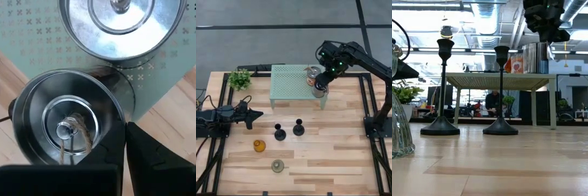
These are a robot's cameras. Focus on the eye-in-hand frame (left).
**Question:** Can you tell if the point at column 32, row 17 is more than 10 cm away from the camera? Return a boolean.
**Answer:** True

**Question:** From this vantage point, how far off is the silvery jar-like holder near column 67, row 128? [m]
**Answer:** 0.116 m

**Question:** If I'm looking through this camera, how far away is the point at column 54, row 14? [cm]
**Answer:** 19.8 cm

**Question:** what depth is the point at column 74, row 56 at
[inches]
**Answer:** 7.9 in

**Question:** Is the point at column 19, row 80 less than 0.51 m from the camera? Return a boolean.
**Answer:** True

